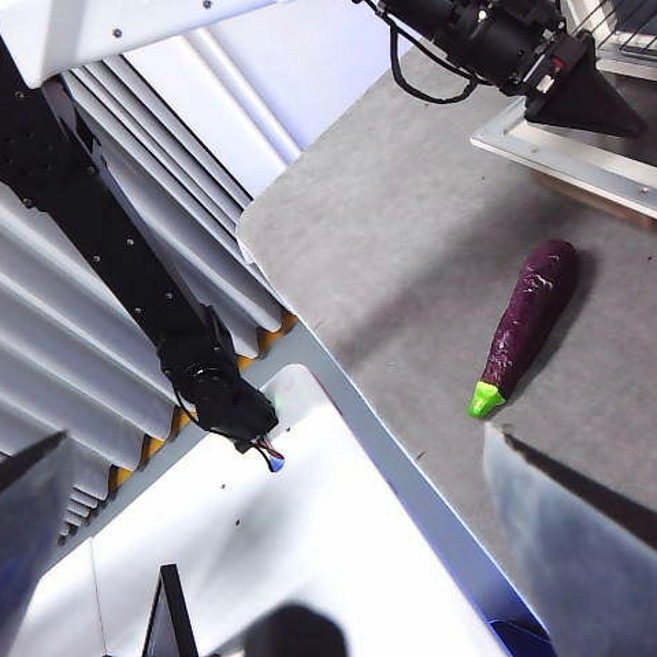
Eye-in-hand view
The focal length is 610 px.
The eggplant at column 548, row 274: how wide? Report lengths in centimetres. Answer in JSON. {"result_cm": 3.9}
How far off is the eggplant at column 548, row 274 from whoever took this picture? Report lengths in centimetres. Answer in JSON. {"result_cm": 51.0}
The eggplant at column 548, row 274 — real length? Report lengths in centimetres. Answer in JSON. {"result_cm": 15.3}
